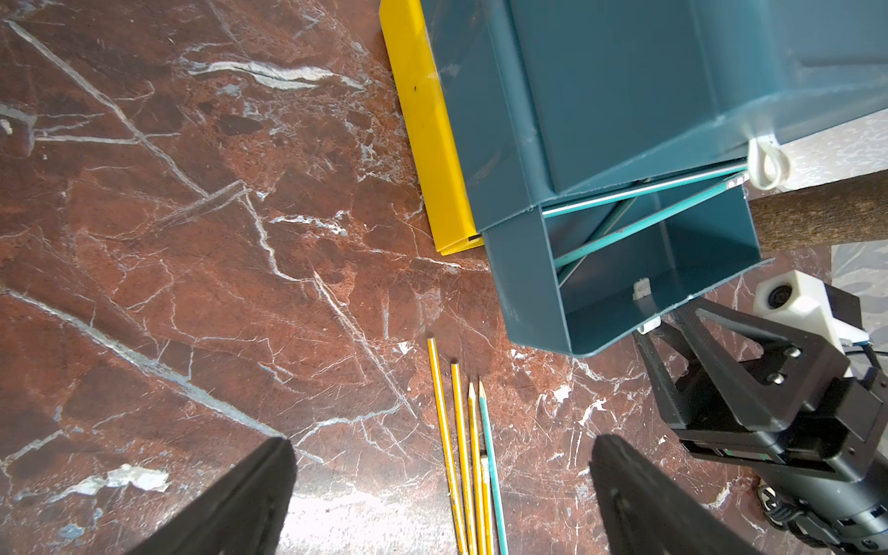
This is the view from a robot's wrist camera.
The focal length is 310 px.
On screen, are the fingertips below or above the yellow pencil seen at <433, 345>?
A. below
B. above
A
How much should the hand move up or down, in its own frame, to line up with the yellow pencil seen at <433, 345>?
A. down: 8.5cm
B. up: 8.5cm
A
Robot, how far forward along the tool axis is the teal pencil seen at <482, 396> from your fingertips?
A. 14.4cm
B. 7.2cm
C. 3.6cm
A
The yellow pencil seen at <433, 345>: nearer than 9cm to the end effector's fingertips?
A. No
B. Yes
A
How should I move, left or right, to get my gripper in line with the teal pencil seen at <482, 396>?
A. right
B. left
A
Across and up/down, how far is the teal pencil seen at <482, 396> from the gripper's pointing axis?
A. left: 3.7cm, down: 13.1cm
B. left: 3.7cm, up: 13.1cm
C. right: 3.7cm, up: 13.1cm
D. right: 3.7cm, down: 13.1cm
D
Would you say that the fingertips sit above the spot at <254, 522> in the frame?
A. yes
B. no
A
